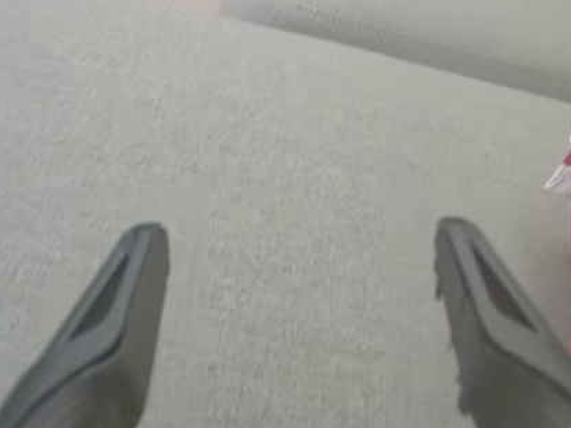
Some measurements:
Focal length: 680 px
Between the spot at (61, 263) and the spot at (86, 20), the one closer to the camera is the spot at (61, 263).
The range offset of the spot at (336, 3) beyond the spot at (445, 189) is 32.5 centimetres.
Of the spot at (297, 0) and the spot at (291, 427), the one with the larger depth is the spot at (297, 0).
The spot at (262, 241) has a depth from the camera of 27.8 centimetres.
Measured point to point, the spot at (61, 263) and the spot at (297, 0) are 48.9 centimetres apart.
